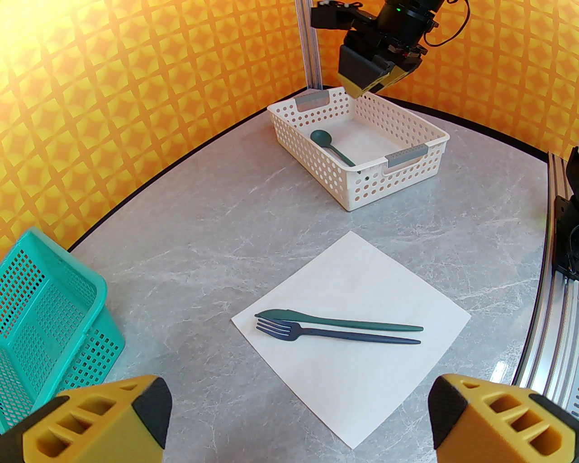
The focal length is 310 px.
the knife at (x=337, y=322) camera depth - 32.1 cm
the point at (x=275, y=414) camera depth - 26.2 cm
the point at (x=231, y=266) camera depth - 39.9 cm
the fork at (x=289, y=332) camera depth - 31.9 cm
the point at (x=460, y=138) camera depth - 55.5 cm
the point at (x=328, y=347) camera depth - 30.5 cm
